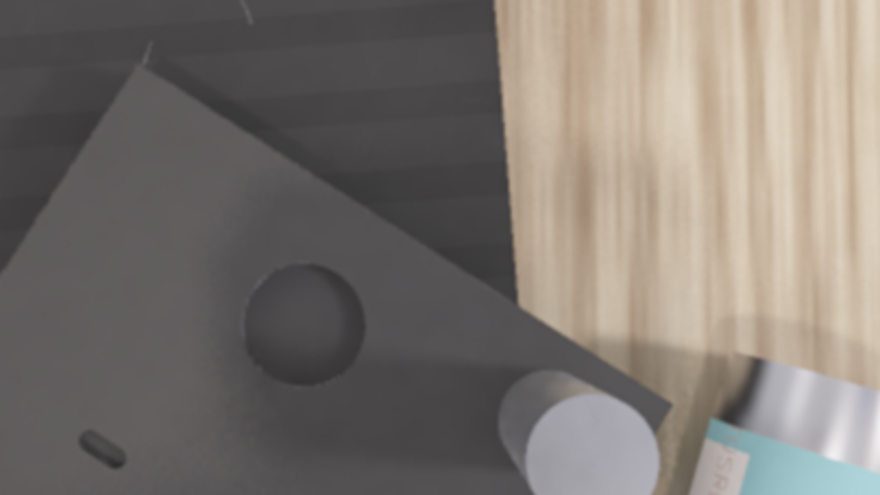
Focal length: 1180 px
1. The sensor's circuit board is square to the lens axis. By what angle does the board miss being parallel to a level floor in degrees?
3
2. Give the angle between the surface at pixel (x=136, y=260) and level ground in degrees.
0
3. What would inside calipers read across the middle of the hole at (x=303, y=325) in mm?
27
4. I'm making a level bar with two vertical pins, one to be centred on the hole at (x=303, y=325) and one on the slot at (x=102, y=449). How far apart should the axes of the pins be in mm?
51
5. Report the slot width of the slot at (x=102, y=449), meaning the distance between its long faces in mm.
5
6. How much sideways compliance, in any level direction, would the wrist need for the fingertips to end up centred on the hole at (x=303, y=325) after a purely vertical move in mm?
30
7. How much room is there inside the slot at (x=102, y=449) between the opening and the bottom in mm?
4
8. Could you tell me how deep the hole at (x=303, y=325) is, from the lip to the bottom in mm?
5
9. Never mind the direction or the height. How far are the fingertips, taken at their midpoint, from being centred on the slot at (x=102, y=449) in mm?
63
